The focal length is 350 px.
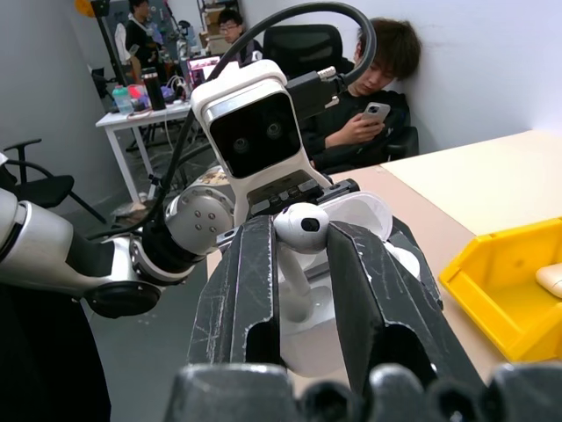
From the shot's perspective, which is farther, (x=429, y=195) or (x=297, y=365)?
(x=429, y=195)

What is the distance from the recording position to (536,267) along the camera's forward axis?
37.9 centimetres

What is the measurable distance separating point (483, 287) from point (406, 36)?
37.62 inches

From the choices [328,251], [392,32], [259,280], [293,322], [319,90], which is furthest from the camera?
[392,32]

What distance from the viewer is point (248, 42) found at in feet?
0.705

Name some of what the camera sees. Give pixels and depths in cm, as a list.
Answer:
- earbuds [301, 225]: 9.7 cm
- seated person [377, 80]: 114.4 cm
- open case [355, 212]: 12.6 cm

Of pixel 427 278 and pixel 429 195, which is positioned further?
pixel 429 195

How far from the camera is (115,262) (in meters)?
0.315

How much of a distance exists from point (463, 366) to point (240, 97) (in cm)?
13.3

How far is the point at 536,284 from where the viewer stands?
1.237ft

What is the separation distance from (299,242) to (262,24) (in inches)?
6.69

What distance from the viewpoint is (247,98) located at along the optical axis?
0.154 m

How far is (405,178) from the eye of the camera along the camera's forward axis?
67.2cm

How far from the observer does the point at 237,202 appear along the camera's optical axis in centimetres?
19.0

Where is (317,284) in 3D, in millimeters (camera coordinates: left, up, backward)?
(-15, -27, -128)

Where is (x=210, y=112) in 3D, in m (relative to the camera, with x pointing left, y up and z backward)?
(0.029, 0.044, -0.156)

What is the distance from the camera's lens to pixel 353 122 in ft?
3.457
